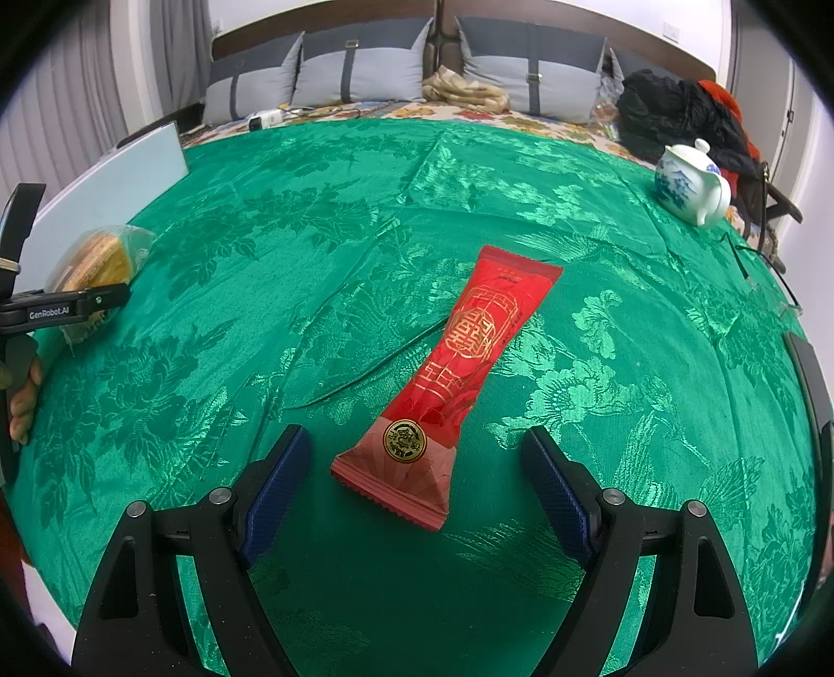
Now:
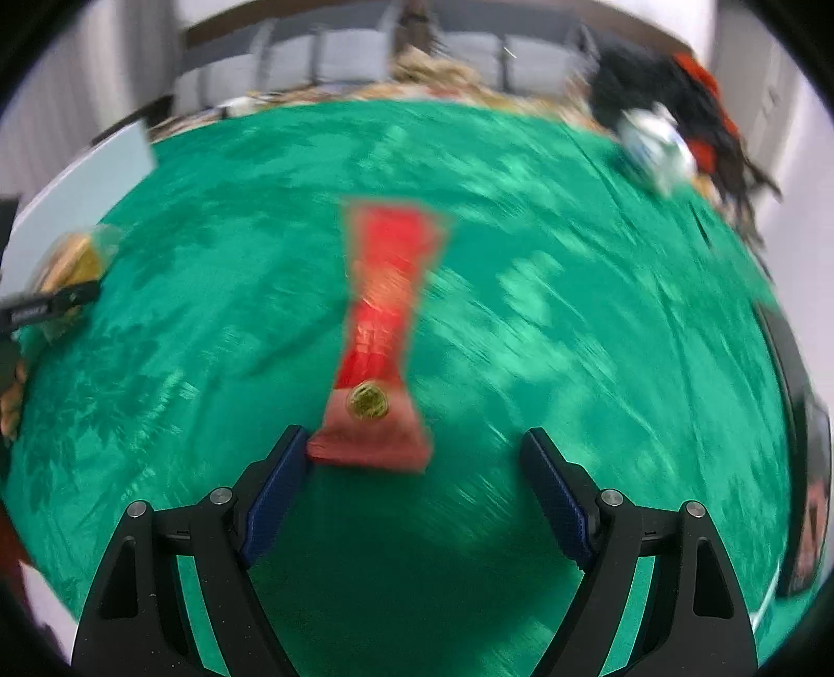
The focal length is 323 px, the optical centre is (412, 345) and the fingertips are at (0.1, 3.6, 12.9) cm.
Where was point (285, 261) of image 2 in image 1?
[339, 279]
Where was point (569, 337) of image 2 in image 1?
[630, 369]
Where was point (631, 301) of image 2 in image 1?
[682, 333]
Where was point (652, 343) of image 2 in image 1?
[704, 376]
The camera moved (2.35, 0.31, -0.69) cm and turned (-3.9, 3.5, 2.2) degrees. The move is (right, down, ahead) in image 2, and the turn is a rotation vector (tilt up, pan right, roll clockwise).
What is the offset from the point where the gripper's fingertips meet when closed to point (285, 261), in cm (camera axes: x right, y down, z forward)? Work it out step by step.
Match in image 1: (339, 279)
Lens distortion: too large to triangulate
Estimated depth ≈ 18.1 cm
Right of the camera ≈ -7.8 cm
Down from the camera ≈ -5.1 cm
From the fingertips = (right, down, depth) - fingertips = (-7.8, -5.1, 18.1) - (0.1, 3.6, 12.9) = (-7.9, -8.7, 5.2) cm
Between the fingers? no
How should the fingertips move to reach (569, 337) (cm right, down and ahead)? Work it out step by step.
Match in image 1: (630, 369)
Lens distortion: too large to triangulate
Estimated depth ≈ 14.9 cm
Right of the camera ≈ 7.9 cm
Down from the camera ≈ -0.4 cm
From the fingertips = (right, down, depth) - fingertips = (7.9, -0.4, 14.9) - (0.1, 3.6, 12.9) = (7.8, -4.0, 2.0) cm
Between the fingers? no
